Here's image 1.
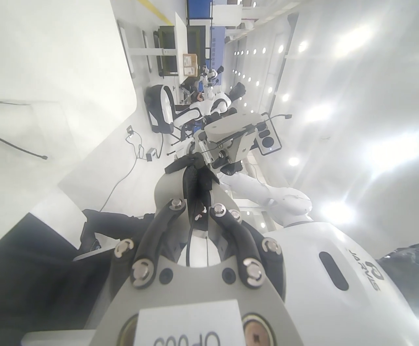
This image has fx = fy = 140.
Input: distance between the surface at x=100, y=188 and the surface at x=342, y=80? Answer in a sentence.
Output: As the crow flies, the surface at x=100, y=188 to the surface at x=342, y=80 is 4.9 meters.
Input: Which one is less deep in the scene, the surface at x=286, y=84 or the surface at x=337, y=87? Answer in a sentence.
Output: Of the surface at x=286, y=84 and the surface at x=337, y=87, the camera is closer to the surface at x=337, y=87.
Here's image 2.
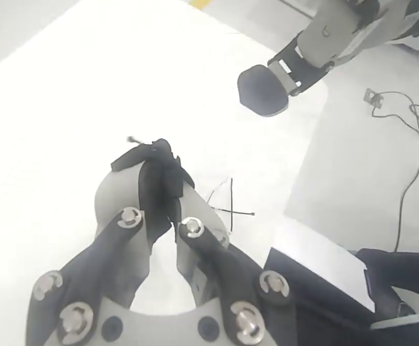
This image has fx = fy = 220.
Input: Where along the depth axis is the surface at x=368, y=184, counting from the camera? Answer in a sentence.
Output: The distance from the camera to the surface at x=368, y=184 comes out to 1.4 meters.
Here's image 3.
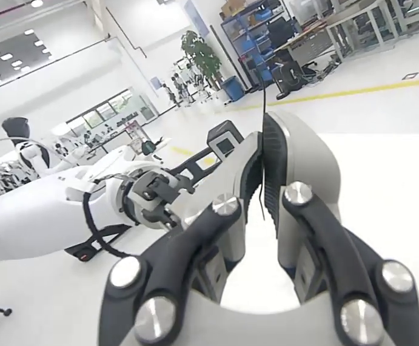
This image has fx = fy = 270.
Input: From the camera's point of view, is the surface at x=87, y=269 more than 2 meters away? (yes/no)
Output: Yes
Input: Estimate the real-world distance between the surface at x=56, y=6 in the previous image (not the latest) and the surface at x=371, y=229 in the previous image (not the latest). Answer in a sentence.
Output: The distance from the surface at x=56, y=6 in the previous image (not the latest) to the surface at x=371, y=229 in the previous image (not the latest) is 2.2 meters.
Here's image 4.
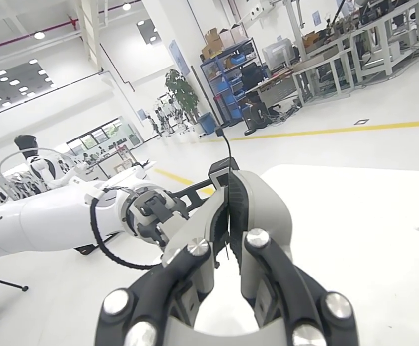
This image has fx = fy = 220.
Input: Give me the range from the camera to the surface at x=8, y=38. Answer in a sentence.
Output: Measured from the camera, the surface at x=8, y=38 is 6.0 meters away.
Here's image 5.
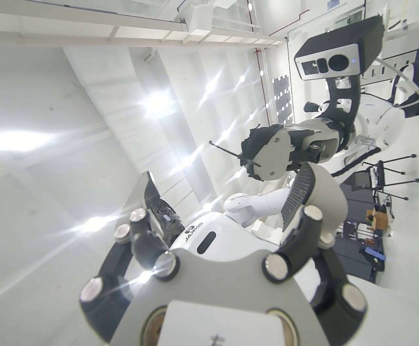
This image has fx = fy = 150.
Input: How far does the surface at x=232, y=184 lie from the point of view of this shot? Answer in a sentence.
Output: Measured from the camera, the surface at x=232, y=184 is 6.2 meters away.
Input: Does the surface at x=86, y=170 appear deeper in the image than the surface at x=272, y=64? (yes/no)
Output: No
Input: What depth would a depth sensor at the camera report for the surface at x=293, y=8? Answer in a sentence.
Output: The surface at x=293, y=8 is at a depth of 5.0 meters.
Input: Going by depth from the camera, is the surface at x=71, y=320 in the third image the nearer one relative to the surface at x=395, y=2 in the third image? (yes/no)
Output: Yes
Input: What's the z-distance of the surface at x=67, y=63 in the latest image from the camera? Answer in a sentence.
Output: The camera sees the surface at x=67, y=63 in the latest image at a depth of 3.1 meters.
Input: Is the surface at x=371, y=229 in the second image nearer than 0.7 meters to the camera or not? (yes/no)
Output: No
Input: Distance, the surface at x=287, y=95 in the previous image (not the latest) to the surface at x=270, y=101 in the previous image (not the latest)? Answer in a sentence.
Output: The segment joining the surface at x=287, y=95 in the previous image (not the latest) and the surface at x=270, y=101 in the previous image (not the latest) has a length of 0.3 meters.
